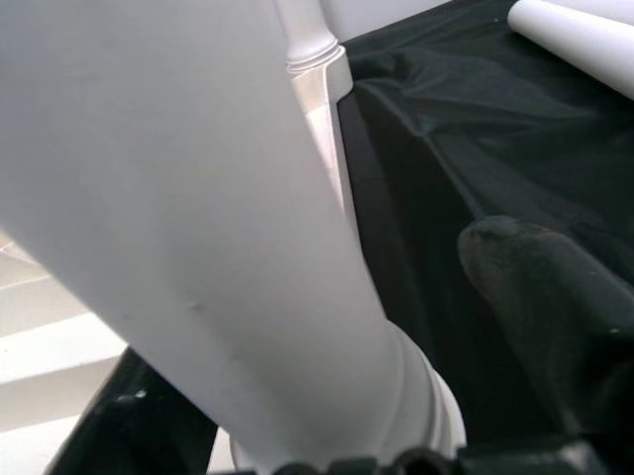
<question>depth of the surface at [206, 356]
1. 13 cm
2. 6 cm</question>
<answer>2</answer>
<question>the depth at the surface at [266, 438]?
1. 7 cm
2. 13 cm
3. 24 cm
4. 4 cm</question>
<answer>1</answer>
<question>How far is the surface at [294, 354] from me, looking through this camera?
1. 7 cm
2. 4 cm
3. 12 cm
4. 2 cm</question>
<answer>1</answer>
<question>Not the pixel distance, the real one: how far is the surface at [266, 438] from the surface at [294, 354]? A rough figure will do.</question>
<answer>2 cm</answer>
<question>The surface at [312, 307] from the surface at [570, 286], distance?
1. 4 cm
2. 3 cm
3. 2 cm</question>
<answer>1</answer>
